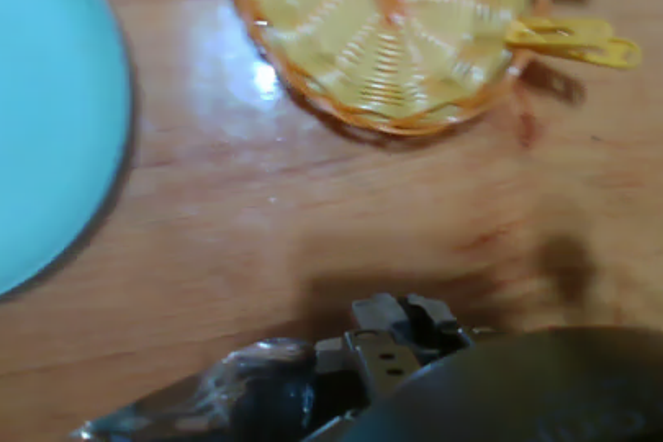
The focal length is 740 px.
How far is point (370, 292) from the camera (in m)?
0.35
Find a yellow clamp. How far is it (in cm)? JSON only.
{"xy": [578, 40], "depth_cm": 30.4}
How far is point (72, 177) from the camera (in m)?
0.34
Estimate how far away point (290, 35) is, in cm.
34.5
